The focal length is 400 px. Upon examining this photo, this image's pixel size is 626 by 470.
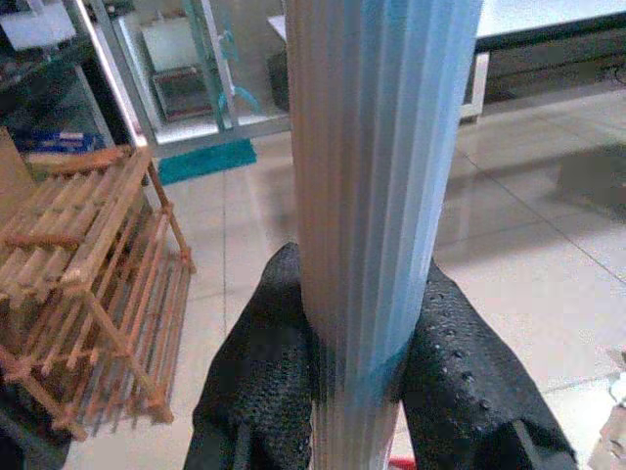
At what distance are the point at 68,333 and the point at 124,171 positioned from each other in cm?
40.2

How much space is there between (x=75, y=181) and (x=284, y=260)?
1.113 meters

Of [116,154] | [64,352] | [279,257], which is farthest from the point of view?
[116,154]

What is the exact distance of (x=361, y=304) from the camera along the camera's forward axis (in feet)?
0.196

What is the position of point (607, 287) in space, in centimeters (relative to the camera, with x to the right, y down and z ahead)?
(79.8, 14.6, 107.9)

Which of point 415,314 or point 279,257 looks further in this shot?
point 279,257

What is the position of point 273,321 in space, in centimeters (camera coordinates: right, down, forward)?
(-0.7, 1.5, 6.8)

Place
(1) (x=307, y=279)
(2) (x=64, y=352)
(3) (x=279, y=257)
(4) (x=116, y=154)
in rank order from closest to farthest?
(1) (x=307, y=279) → (3) (x=279, y=257) → (2) (x=64, y=352) → (4) (x=116, y=154)

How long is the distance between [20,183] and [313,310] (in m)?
1.206

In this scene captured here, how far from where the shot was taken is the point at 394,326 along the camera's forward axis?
0.063 meters

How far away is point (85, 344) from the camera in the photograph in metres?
0.871

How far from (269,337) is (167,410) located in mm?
994

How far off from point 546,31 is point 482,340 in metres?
0.873

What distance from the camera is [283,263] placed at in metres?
0.082

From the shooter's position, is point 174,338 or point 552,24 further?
point 174,338

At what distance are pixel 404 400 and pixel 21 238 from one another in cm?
92.5

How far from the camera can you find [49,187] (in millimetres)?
1009

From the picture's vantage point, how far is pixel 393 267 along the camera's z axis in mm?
56

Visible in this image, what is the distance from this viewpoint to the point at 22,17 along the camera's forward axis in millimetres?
1175

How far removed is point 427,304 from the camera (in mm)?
69

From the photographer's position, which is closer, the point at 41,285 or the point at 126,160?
the point at 41,285

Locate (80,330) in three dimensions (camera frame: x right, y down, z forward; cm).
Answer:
(-52.5, 21.8, 89.5)

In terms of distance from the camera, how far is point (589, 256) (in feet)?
3.876
